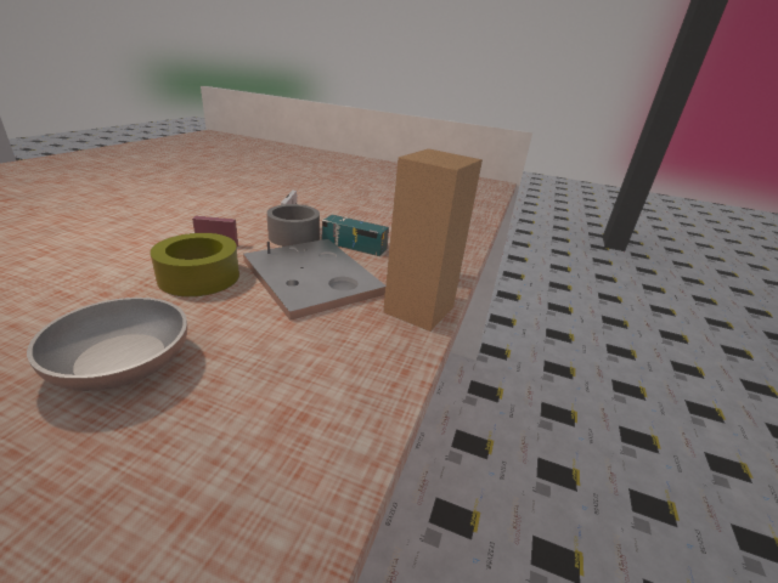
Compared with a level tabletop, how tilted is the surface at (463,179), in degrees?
90°
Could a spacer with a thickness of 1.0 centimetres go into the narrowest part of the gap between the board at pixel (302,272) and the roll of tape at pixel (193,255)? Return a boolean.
True
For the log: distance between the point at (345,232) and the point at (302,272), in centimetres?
14.3 centimetres
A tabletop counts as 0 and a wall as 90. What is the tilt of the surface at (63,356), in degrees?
35°
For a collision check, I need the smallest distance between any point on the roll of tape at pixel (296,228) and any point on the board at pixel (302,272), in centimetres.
1.4 centimetres
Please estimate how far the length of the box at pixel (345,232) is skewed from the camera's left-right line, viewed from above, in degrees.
21°
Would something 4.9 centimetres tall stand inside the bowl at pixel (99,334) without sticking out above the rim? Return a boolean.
False
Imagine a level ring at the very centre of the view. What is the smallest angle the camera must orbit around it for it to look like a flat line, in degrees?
30°
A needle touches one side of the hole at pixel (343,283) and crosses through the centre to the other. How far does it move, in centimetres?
4.4 centimetres
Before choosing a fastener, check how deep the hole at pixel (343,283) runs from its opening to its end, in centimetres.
0.8 centimetres
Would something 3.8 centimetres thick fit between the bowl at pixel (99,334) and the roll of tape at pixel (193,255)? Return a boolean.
True
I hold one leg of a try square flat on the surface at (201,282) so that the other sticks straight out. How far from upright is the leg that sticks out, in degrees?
90°
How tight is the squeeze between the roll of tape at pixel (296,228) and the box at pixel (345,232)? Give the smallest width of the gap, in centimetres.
0.9 centimetres
